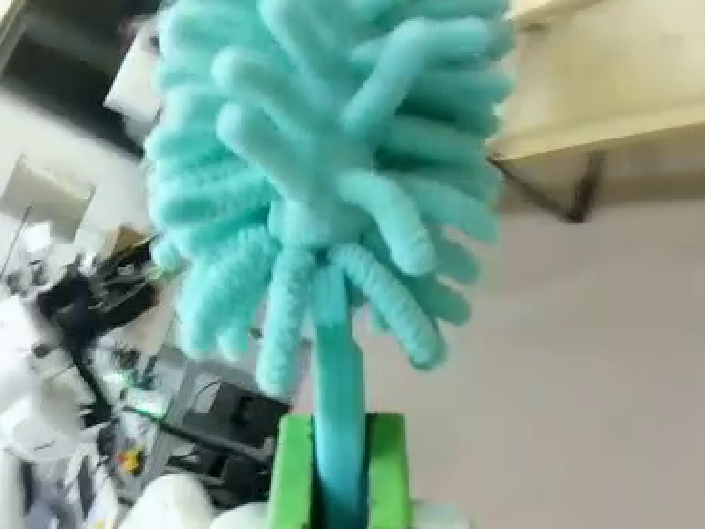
**the fluffy teal duster at (333,69) vs the shelves at (639,14), which is further away**
The shelves.

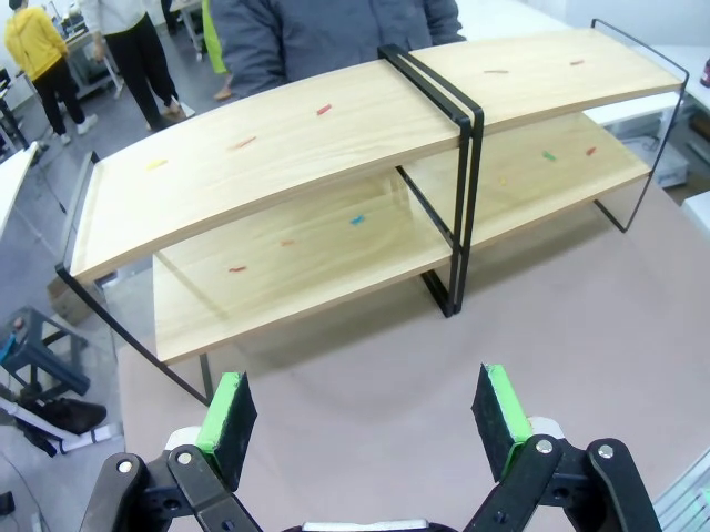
**point (374,165) vs point (374,435), which is further away**
Point (374,435).

